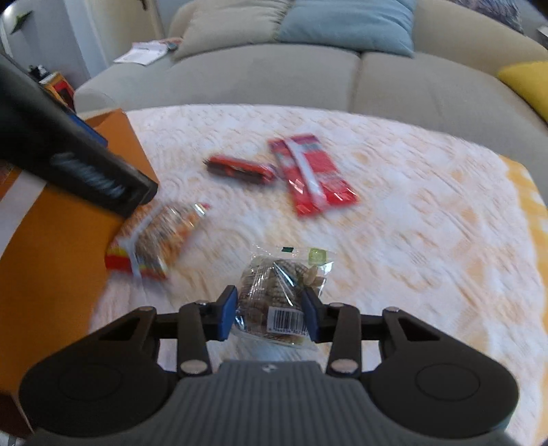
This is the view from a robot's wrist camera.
What's the range from the camera to the spot at [143, 45] (mm)?
Answer: 821 millimetres
Is the spot at [386, 52] more distant from the camera than 1000 millimetres?
Answer: No
Along the viewing direction, how far away is the spot at [441, 142] (mm)?
Answer: 298 millimetres
